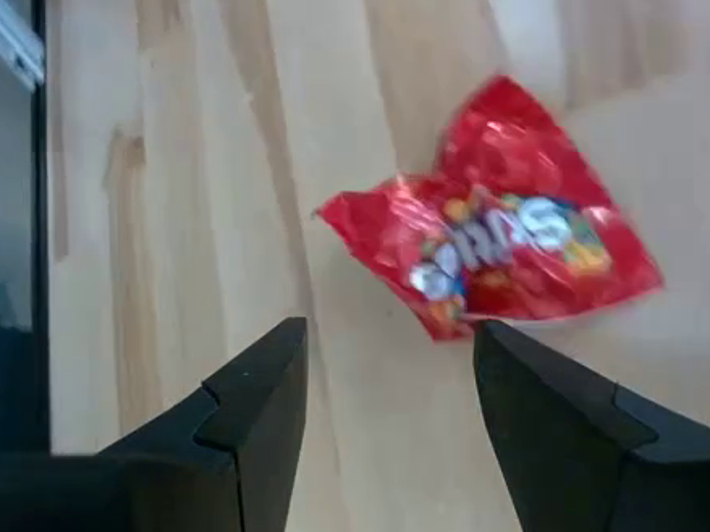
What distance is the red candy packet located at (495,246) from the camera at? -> 13.6cm
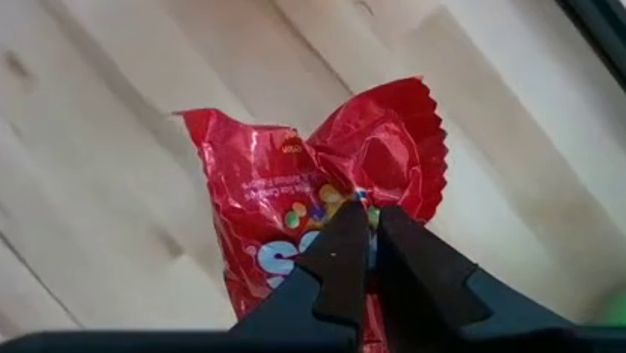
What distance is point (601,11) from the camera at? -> 26.1cm
